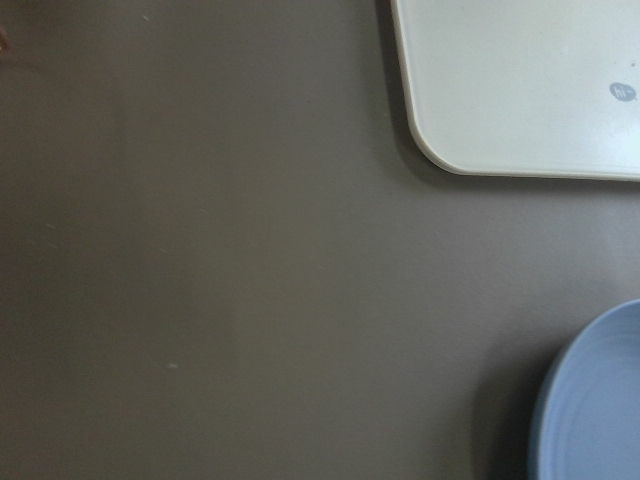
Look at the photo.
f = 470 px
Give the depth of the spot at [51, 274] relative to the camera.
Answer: Roughly 8.8 in
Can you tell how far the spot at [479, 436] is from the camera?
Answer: Roughly 10.6 in
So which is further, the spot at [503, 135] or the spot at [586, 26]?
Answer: The spot at [586, 26]
